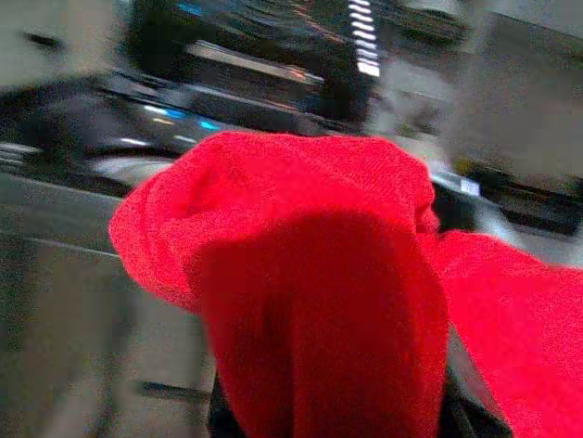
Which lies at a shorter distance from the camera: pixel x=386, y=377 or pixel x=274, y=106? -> pixel x=386, y=377
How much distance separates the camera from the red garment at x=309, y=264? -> ~59 millimetres
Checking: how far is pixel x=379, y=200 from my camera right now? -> ~61 millimetres
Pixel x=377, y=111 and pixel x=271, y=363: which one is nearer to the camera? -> pixel x=271, y=363
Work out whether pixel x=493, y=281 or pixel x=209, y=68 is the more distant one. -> pixel x=209, y=68
